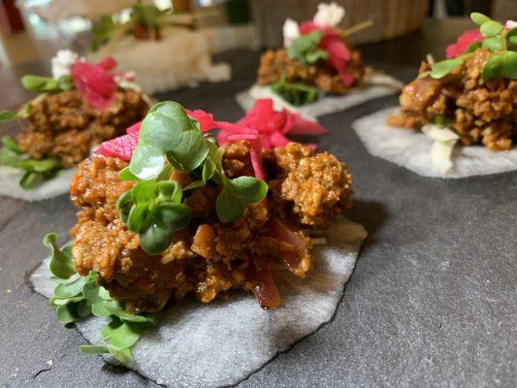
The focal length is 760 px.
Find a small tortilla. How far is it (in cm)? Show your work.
Location: (327, 103)
Edges: (240, 105), (401, 89)
Size in the image = √((401 − 240)² + (105 − 89)²) = 162 px
Real size ≈ 6.9 cm
Distance = focal length × real size ÷ size in the image = 760 × 6.9 ÷ 162 = 32.4 cm
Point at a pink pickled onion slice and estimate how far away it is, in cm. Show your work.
Location: (252, 150)
Edges: (243, 134), (264, 179)
Size in the image = √((264 − 243)² + (179 − 134)²) = 50 px
Real size ≈ 1.3 cm
Distance = focal length × real size ÷ size in the image = 760 × 1.3 ÷ 50 = 19.8 cm
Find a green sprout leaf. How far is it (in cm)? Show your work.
Location: (168, 142)
Edges: (133, 174), (192, 119)
Size in the image = √((192 − 133)² + (174 − 119)²) = 81 px
Real size ≈ 1.8 cm
Distance = focal length × real size ÷ size in the image = 760 × 1.8 ÷ 81 = 16.9 cm
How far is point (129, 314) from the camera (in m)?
0.184
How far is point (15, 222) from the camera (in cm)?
25.0
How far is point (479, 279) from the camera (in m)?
0.188
